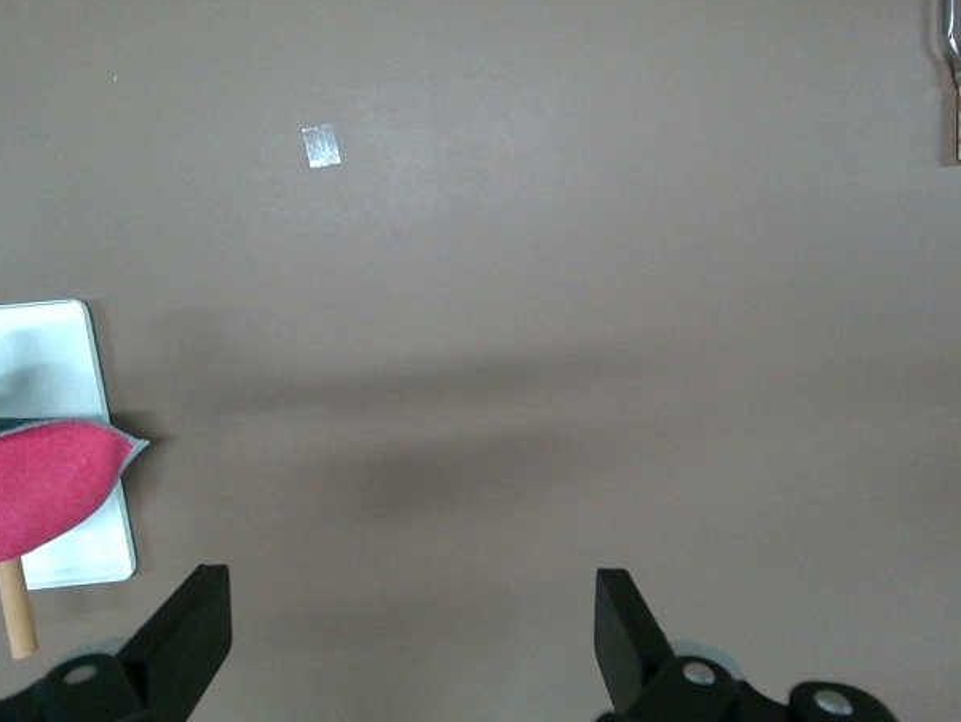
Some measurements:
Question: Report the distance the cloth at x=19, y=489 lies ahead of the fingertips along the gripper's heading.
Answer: 9.7 in.

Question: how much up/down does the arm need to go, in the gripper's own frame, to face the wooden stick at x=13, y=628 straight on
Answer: 6.1 in down.

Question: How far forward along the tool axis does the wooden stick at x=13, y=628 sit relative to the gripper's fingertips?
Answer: 9.7 in.

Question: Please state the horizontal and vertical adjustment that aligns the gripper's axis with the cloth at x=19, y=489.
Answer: 11.2 in to the left / 2.2 in down.

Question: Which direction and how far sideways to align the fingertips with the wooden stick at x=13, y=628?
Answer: 11.6 in to the left.

